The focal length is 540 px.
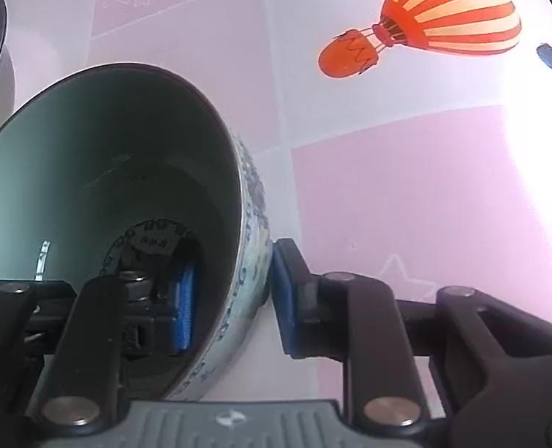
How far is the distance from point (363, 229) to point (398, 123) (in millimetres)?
41

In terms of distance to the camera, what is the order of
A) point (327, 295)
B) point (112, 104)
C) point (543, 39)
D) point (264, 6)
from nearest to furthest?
point (327, 295)
point (112, 104)
point (543, 39)
point (264, 6)

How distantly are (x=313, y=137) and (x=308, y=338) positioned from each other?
0.110m

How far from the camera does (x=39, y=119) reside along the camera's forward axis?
0.160 m

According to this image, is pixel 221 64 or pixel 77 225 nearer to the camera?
pixel 77 225

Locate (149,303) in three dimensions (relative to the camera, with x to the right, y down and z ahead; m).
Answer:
(-0.024, 0.016, 0.105)

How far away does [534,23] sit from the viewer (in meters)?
0.209

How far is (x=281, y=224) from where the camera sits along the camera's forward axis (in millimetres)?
189

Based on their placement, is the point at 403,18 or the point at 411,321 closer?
the point at 411,321

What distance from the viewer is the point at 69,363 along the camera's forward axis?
0.224ft

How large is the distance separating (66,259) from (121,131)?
49mm

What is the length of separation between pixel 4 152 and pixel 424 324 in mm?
136

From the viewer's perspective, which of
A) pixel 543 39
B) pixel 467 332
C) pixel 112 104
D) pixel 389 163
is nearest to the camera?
pixel 467 332

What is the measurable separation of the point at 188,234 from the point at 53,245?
0.047 metres

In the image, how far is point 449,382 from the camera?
83 millimetres

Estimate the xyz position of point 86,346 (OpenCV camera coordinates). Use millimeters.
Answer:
(-26, 18, 73)

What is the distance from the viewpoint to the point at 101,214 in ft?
0.587

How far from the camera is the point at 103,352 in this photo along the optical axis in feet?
0.238

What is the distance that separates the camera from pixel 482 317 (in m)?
0.087

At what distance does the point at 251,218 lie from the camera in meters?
0.120

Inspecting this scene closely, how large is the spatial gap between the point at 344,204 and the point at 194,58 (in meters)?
0.102

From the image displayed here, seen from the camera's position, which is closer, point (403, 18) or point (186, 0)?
point (403, 18)

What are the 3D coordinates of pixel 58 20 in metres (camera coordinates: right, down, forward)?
(-0.125, -0.114, 0.282)
